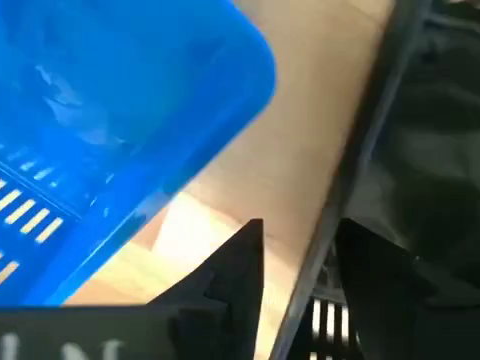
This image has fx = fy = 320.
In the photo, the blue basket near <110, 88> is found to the left of the gripper.
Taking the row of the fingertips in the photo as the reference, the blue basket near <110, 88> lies above it.
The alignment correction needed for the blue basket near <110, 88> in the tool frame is 0.074m to the left and 0.046m up.
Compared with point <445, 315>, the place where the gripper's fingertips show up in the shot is higher.
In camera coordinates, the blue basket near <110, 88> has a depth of 0.124m.
